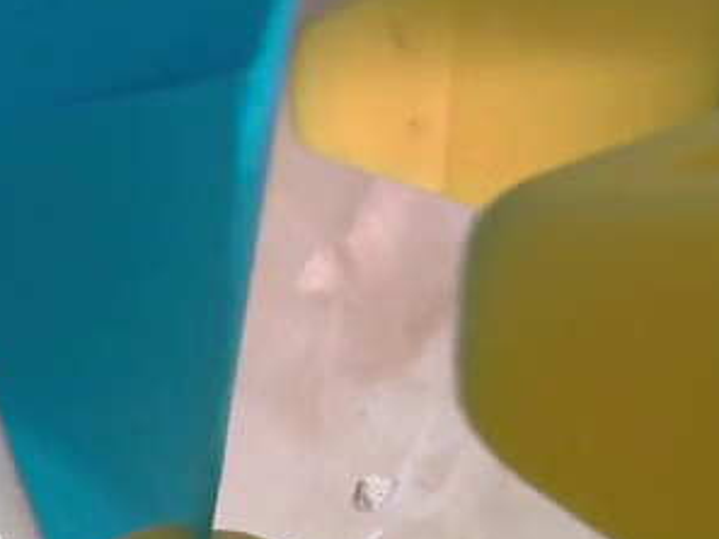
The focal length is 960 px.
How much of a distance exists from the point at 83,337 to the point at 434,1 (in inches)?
2.26

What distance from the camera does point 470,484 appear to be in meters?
0.187

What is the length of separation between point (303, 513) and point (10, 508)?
0.172ft

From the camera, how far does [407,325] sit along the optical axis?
0.560 feet

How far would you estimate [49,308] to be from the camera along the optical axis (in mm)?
107

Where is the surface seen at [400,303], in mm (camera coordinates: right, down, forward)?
(7, 6, 169)

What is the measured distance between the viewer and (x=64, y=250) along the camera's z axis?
0.340 ft

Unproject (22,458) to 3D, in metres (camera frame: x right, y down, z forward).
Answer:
(-0.042, 0.024, 0.117)

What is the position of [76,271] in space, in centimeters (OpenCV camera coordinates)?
(-3.2, 0.0, 10.4)

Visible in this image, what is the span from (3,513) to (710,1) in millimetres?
106

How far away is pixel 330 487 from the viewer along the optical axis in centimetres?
16.0

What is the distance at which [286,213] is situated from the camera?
148mm

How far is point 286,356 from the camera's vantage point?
0.151 m

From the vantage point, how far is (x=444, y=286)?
6.97 inches

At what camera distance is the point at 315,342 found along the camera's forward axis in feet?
0.509
